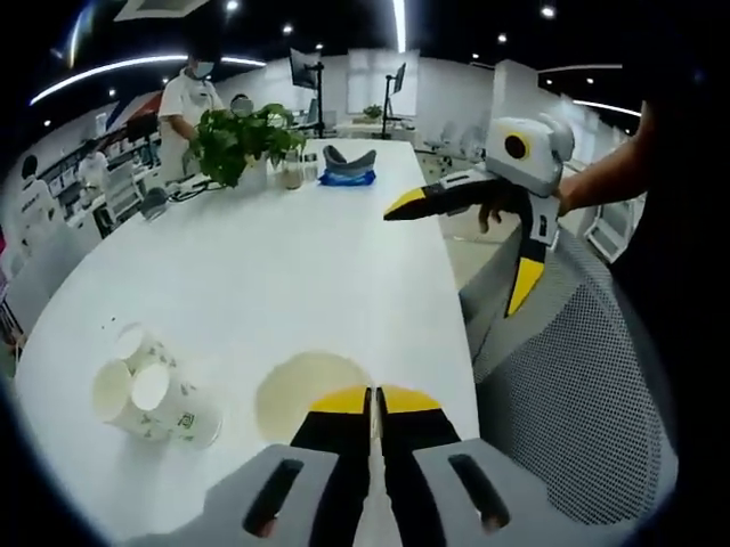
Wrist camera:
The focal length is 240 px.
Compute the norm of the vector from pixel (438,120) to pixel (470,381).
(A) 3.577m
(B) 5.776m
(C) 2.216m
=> (B) 5.776m
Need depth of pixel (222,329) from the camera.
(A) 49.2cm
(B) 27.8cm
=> (B) 27.8cm
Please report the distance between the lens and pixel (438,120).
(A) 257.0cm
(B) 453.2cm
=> (B) 453.2cm
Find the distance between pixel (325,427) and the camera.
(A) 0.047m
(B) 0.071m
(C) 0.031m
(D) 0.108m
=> (B) 0.071m
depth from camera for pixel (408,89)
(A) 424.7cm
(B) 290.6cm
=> (A) 424.7cm
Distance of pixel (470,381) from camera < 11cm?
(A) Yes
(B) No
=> (B) No
